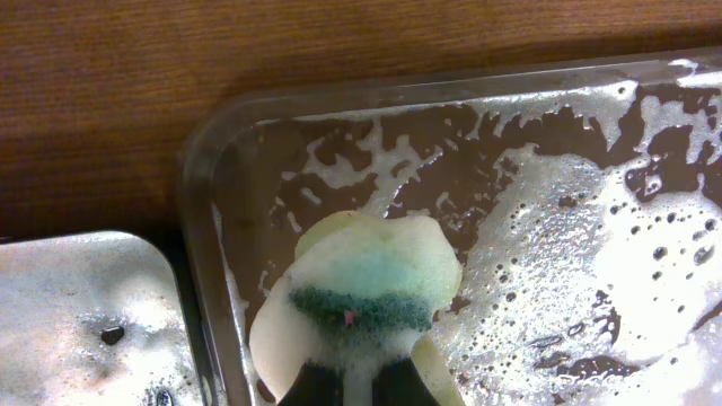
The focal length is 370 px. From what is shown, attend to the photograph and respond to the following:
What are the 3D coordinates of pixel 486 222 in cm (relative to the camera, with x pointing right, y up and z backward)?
(7.3, -1.1, -21.4)

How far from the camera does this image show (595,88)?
0.666 ft

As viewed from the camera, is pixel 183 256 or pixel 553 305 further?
pixel 553 305

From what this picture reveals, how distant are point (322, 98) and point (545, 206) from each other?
14.3cm

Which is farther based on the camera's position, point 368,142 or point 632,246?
point 632,246

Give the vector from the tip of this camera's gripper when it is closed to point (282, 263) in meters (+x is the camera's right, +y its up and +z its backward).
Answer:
(-0.043, 0.000, -0.111)

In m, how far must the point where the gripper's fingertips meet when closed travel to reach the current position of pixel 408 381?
0.036

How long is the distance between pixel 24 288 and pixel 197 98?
0.452 ft

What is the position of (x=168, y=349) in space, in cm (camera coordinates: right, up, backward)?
(-11.1, -8.3, -20.9)

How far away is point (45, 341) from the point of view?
0.200 meters

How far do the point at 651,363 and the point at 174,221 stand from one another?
0.321 meters

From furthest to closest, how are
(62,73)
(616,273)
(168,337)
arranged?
(616,273) > (168,337) > (62,73)

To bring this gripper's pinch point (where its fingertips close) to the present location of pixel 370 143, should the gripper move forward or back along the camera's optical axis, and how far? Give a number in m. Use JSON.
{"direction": "forward", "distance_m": 0.102}

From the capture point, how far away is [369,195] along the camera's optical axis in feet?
0.667

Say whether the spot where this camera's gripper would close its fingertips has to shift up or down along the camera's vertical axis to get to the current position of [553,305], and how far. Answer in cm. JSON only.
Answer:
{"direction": "down", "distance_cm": 3.0}

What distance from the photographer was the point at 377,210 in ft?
0.676

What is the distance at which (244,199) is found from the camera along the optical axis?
0.645 feet

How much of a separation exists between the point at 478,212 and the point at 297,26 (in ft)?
0.462

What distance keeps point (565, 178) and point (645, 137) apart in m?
0.053

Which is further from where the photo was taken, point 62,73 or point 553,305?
point 553,305

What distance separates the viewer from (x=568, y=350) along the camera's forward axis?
23.9 centimetres

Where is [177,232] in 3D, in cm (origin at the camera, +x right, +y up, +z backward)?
(-9.9, -1.6, -19.7)

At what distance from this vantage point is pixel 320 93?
185 millimetres

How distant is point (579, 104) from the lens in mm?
204

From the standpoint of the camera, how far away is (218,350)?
20.2cm

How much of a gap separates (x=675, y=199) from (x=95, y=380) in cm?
36.1

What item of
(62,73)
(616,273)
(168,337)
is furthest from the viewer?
(616,273)
